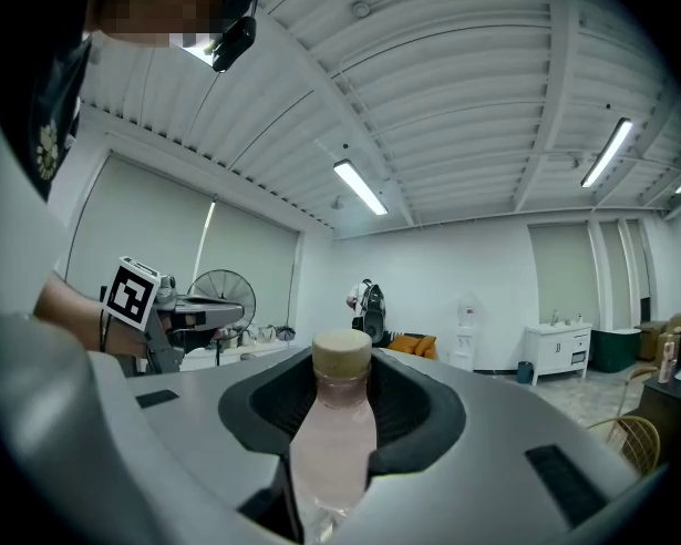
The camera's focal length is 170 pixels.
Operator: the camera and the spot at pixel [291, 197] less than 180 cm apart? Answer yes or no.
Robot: no
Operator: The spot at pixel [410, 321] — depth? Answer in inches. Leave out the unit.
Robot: 121.2
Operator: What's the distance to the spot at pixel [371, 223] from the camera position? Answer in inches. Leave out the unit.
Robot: 148.2
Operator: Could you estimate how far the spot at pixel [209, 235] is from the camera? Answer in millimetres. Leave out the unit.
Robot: 2237
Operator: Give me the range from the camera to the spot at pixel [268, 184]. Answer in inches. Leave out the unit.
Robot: 98.7
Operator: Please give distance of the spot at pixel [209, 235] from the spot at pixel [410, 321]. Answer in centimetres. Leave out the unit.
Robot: 384.0
